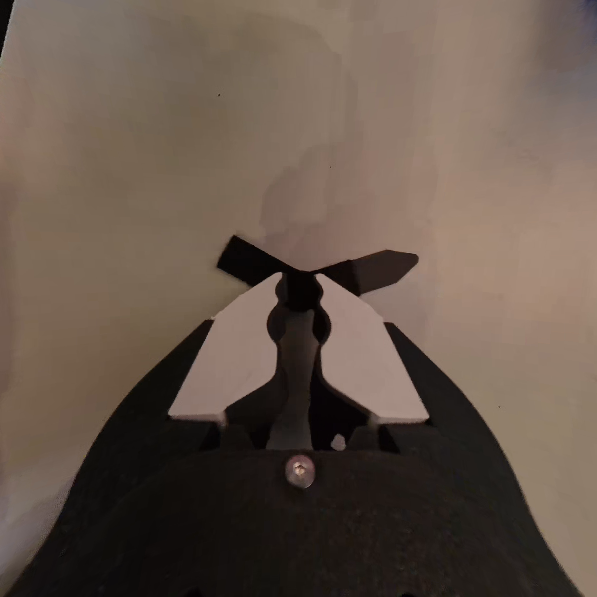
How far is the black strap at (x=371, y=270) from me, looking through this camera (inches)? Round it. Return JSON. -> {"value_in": 6}
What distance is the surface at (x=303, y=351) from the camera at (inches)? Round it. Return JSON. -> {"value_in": 6}
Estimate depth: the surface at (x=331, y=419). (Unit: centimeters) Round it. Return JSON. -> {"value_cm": 7}
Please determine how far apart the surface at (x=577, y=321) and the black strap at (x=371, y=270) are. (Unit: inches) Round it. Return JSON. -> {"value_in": 5}
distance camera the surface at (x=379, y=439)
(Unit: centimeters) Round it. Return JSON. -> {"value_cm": 6}
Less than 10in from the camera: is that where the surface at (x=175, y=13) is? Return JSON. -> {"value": true}
